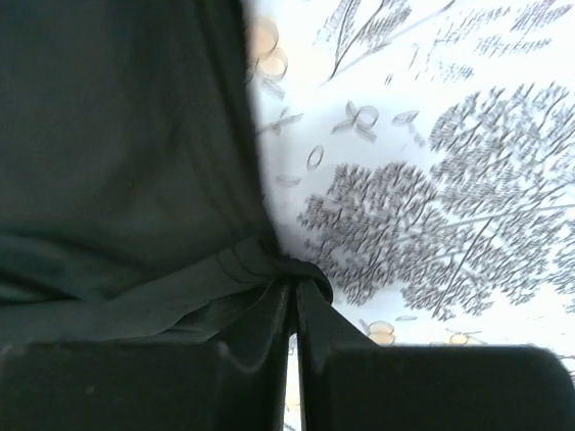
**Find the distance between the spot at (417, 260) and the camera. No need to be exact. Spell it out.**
fourteen centimetres

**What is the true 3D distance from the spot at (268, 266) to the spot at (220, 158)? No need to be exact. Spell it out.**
four centimetres

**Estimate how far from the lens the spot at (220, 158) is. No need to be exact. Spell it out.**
thirteen centimetres

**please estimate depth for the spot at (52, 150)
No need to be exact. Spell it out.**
fourteen centimetres

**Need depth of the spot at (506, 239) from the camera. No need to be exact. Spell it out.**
thirteen centimetres

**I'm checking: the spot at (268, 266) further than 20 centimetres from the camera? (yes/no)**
no

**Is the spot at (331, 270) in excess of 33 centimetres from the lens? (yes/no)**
no

